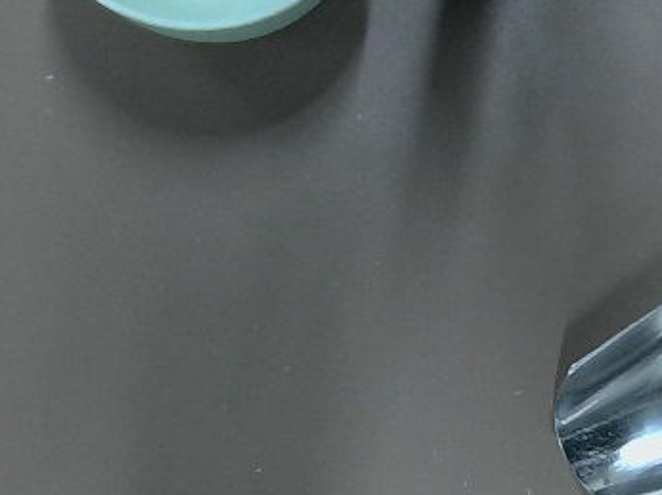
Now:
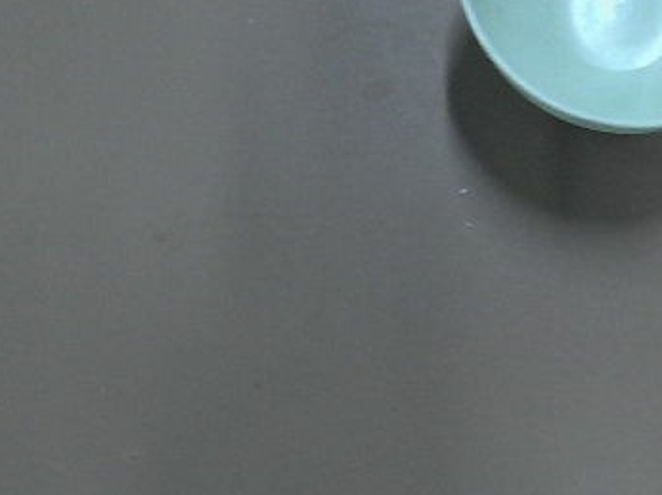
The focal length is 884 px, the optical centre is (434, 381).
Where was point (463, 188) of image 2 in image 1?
[49, 76]
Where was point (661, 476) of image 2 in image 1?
[194, 388]
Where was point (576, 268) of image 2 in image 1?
[146, 173]
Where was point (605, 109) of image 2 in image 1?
[185, 19]
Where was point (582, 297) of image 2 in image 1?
[147, 201]
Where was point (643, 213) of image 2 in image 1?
[220, 130]
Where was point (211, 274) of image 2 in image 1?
out of view
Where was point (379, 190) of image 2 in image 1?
out of view
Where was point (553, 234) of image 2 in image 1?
[129, 135]
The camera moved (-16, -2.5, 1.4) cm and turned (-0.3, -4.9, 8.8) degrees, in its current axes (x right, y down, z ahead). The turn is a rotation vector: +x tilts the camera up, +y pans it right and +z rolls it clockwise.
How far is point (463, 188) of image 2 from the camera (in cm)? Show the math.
In image 1: (49, 76)
Lens distortion: small
Corrected for the turn = (49, 76) rotated by (0.3, 4.9, -8.8) degrees = (95, 136)
Shift in x = 95 − 463 = -368 px
Pixels from centre = 95 − 434 = -339 px
Depth = (focal length × move right − pixels from centre × move ahead) / shift = (884 × (-16) − (-339) × 1.4) / (-368) = (-14144 − (-474.6)) / (-368) = -13669.4 / (-368) = 37.1 cm
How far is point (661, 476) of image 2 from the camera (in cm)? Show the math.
In image 1: (194, 388)
Lens distortion: small
Corrected for the turn = (194, 388) rotated by (0.3, 4.9, -8.8) degrees = (277, 414)
Shift in x = 277 − 661 = -384 px
Pixels from centre = 277 − 434 = -157 px
Depth = (focal length × move right − pixels from centre × move ahead) / shift = (884 × (-16) − (-157) × 1.4) / (-384) = (-14144 − (-219.8)) / (-384) = -13924.2 / (-384) = 36.3 cm
